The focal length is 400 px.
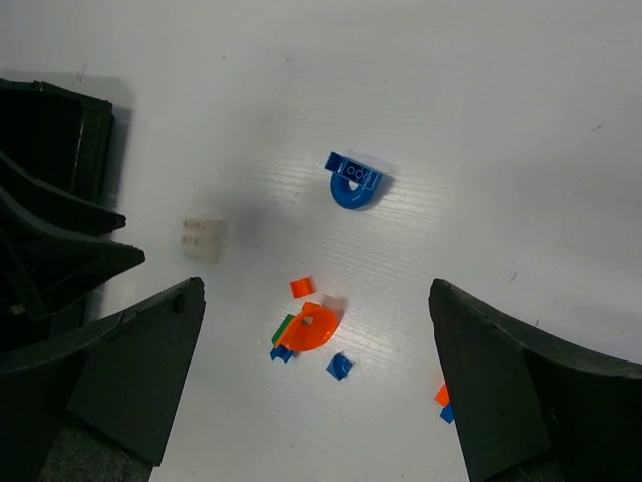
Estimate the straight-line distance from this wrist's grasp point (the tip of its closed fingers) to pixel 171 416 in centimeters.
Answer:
6.3

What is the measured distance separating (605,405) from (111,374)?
94 millimetres

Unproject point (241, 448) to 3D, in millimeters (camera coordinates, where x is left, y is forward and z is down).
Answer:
(88, 392, 210)

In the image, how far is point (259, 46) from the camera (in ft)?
1.270

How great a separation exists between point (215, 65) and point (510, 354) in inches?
16.57

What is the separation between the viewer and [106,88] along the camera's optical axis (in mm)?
492

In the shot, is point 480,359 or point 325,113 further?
point 325,113

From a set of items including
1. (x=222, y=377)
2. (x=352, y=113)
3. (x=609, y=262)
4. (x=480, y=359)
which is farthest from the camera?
(x=222, y=377)

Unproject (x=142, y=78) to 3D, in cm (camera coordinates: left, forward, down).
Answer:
(22.0, 46.2, -18.9)

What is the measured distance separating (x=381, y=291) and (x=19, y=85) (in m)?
0.458

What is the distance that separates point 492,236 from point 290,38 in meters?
0.258

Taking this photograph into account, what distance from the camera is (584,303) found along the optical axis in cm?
26.5

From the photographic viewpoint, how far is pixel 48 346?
84mm

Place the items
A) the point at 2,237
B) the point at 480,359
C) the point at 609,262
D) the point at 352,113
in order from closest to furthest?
1. the point at 480,359
2. the point at 2,237
3. the point at 609,262
4. the point at 352,113

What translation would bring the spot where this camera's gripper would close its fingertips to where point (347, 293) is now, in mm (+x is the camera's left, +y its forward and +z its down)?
(-22, 193, 29)

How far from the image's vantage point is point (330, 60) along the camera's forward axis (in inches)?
13.86

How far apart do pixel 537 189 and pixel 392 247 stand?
115 millimetres

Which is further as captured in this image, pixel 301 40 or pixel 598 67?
pixel 301 40

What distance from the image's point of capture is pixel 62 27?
0.535 m

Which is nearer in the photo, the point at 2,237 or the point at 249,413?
the point at 2,237

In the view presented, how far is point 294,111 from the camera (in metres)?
0.368

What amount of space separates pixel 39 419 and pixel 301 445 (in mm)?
336

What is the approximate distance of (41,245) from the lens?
25.4 centimetres

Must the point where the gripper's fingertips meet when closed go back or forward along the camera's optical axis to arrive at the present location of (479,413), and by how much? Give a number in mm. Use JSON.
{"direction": "back", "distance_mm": 50}

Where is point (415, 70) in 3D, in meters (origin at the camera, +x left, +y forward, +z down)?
(-0.071, 0.318, -0.136)

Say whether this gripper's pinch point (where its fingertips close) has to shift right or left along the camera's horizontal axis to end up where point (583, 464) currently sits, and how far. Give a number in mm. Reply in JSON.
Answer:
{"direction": "right", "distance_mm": 46}

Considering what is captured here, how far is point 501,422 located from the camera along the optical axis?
0.087 m
